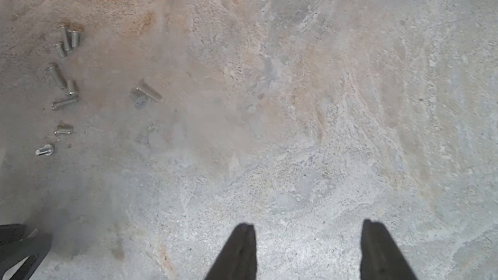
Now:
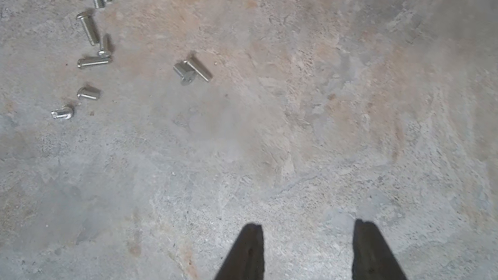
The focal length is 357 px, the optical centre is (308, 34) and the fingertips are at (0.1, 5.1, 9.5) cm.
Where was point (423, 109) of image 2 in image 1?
[337, 93]
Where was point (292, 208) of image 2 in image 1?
[242, 196]
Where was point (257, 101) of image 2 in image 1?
[201, 111]
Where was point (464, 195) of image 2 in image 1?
[382, 159]
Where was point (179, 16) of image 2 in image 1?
[129, 52]
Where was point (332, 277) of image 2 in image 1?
[283, 250]
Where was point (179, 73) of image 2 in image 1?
[134, 99]
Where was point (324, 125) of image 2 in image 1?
[258, 121]
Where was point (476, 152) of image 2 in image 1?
[386, 121]
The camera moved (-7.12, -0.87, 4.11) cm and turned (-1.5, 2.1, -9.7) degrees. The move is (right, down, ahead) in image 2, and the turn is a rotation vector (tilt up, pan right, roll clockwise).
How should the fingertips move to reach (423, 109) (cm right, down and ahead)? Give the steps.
Same point in image 1: (337, 93)
Lens distortion: small
With the camera's turn undone = (337, 93) rotated by (1.5, -2.1, 9.7) degrees = (314, 86)
Parallax in x = 314 - 423 = -109 px
Pixels from centre = 314 - 308 = 6 px
Depth = (focal length · move right - pixels from centre · move ahead) / parallax = (357 · (-7.12) - 6 · 4.11) / (-109) = (-2541.84 - 24.66) / (-109) = -2566.5 / (-109) = 23.5 cm
Right of the camera ≈ 7.6 cm
Down from the camera ≈ 4.6 cm
From the fingertips = (right, down, depth) - fingertips = (7.6, 4.6, 23.5) - (0.1, 5.1, 9.5) = (7.5, -0.5, 14.0) cm
Between the fingers? no
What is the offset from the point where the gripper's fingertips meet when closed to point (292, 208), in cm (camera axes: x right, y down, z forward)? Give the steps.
Same point in image 1: (242, 196)
Lens distortion: small
With the camera's turn undone = (242, 196) rotated by (1.5, -2.1, 9.7) degrees = (204, 172)
Parallax in x = 204 - 292 = -88 px
Pixels from centre = 204 - 308 = -104 px
Depth = (focal length · move right - pixels from centre · move ahead) / parallax = (357 · (-7.12) - (-104) · 4.11) / (-88) = (-2541.84 - (-427.44)) / (-88) = -2114.4 / (-88) = 24.0 cm
Right of the camera ≈ -1.0 cm
Down from the camera ≈ 10.9 cm
From the fingertips = (right, down, depth) - fingertips = (-1.0, 10.9, 24.0) - (0.1, 5.1, 9.5) = (-1.1, 5.8, 14.5) cm
Between the fingers? no
